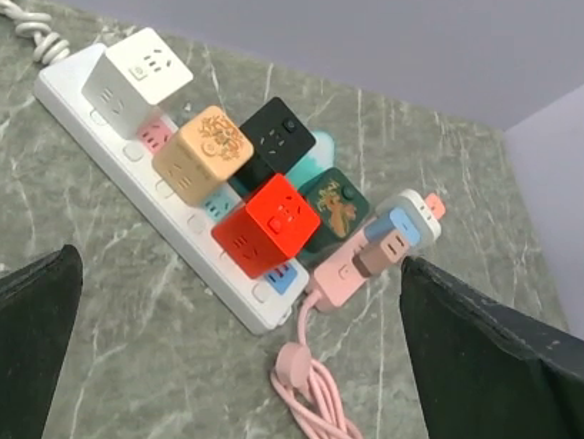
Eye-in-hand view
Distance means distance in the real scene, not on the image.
Q: how far the spot at pixel <2, 298> from the spot at pixel <490, 280>
Answer in a sentence.
A: Between the spot at pixel <2, 298> and the spot at pixel <490, 280>, the distance is 30 inches.
Q: Which is nearer to us in this shot, the spot at pixel <490, 280> or the spot at pixel <573, 100>? Answer in a sentence.
A: Comparing how far the spot at pixel <490, 280> and the spot at pixel <573, 100> are from the camera, the nearer is the spot at pixel <490, 280>.
Q: Checking: how far is the spot at pixel <30, 223> from the spot at pixel <454, 156>? Answer in a sentence.
A: Measured in 3D, the distance from the spot at pixel <30, 223> to the spot at pixel <454, 156> is 25 inches.
Q: I need to know which is nearer the camera, the spot at pixel <30, 223> or the spot at pixel <386, 290>. Answer in a sentence.
A: For the spot at pixel <30, 223> versus the spot at pixel <386, 290>, closer to the camera is the spot at pixel <30, 223>.
Q: Tell me the distance from the viewpoint to the spot at pixel <454, 156>. Answer in a sentence.
A: The camera is separated from the spot at pixel <454, 156> by 34 inches.
